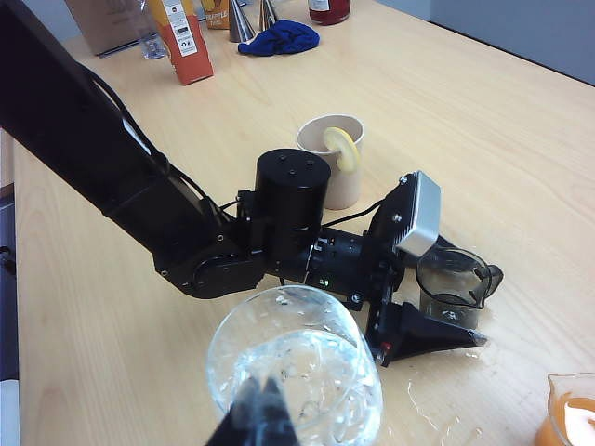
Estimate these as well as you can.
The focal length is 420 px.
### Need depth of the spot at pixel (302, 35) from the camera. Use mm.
832 mm

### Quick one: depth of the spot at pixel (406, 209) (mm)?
308 mm

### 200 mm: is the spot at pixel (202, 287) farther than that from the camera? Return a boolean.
True

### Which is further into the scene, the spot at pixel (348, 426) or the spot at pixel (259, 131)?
The spot at pixel (259, 131)

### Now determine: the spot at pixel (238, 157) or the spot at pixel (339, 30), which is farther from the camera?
The spot at pixel (339, 30)

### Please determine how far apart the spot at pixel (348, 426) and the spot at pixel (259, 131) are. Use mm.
533 mm

